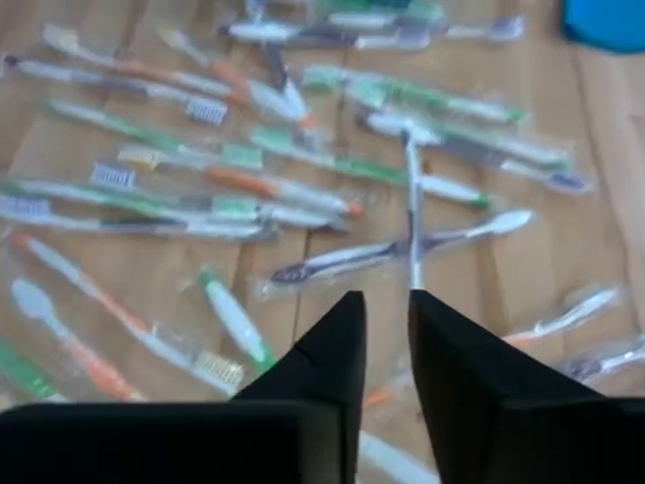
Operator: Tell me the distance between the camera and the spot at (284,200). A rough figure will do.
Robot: 313 mm
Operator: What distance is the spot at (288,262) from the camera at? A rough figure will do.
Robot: 297 mm
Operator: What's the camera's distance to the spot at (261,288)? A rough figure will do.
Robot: 290 mm
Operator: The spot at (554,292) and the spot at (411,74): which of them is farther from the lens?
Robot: The spot at (411,74)
